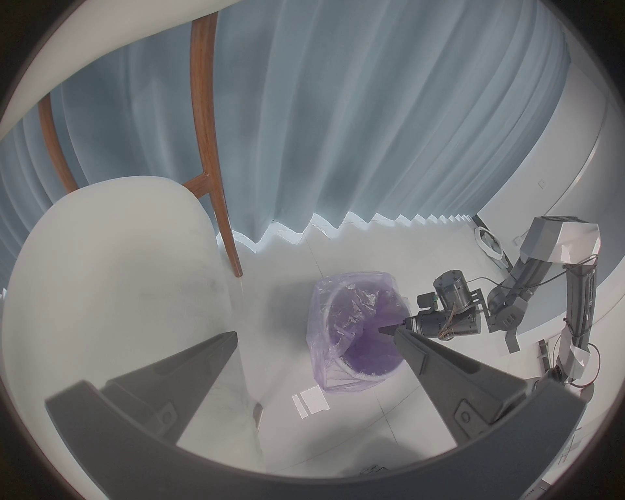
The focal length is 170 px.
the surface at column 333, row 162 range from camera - 55.4 centimeters
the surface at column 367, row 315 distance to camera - 32.8 centimeters
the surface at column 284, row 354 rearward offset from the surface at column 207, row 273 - 34.0 centimeters
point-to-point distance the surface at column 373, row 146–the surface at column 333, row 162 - 14.8 centimeters
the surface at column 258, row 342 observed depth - 45.4 centimeters
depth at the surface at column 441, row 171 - 69.4 centimeters
